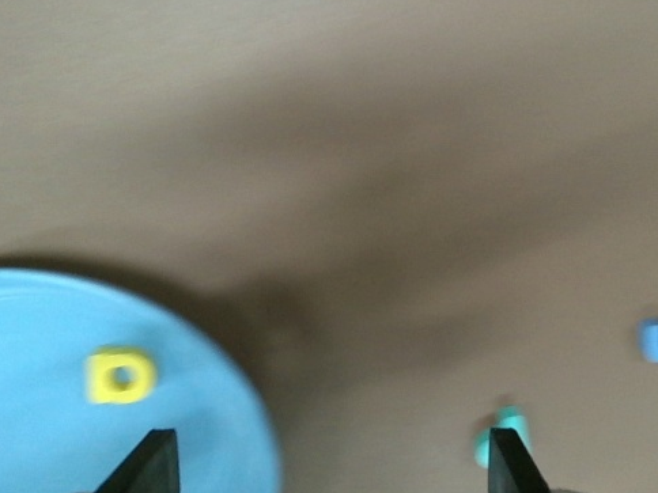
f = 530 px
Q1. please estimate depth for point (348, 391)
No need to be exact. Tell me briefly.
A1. 10 in from the camera.

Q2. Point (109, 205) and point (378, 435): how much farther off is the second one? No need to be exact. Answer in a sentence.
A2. My estimate is 2 in.

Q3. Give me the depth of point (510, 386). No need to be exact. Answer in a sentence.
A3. It's 10 in away.

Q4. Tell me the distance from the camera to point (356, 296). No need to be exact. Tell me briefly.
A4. Roughly 9 in from the viewpoint.

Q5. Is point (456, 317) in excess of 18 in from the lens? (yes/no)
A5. No

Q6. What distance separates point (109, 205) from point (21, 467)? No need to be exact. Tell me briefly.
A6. Just about 5 in.

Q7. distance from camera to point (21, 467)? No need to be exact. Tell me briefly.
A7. 10 in from the camera.

